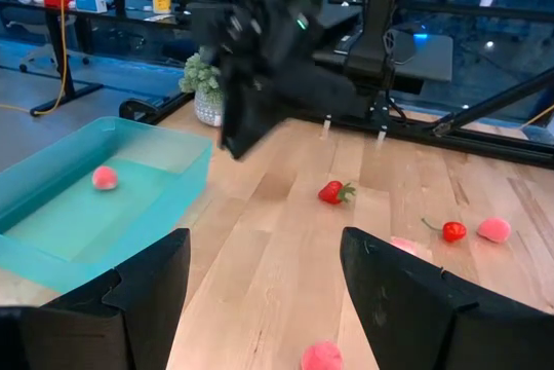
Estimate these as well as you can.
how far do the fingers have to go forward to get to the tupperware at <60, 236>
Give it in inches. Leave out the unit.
9.6

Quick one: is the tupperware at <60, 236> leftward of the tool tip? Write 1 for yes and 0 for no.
1

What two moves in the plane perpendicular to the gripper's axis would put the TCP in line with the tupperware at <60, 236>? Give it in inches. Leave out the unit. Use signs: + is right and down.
[-8.5, 5.0]

